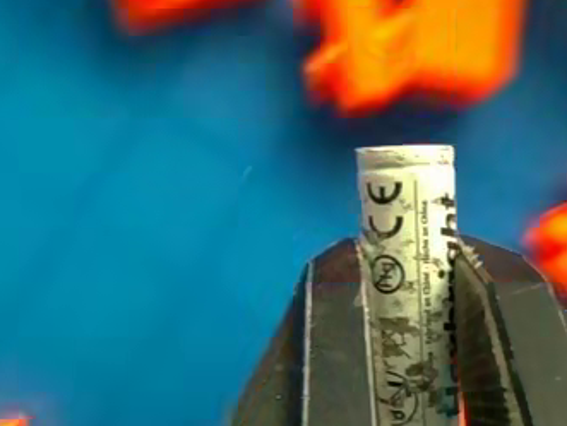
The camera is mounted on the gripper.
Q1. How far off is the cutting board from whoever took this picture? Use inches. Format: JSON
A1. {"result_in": null}

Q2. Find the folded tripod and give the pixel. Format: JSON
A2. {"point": null}

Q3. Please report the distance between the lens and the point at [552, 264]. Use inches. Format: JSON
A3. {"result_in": 5.4}

